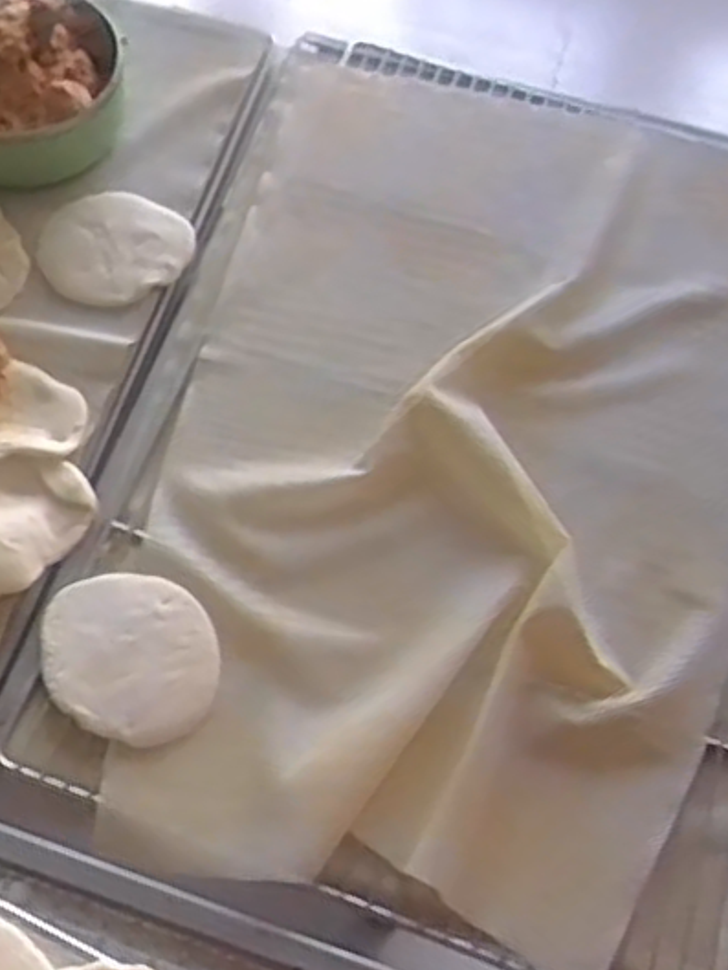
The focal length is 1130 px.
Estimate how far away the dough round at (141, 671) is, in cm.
62.0
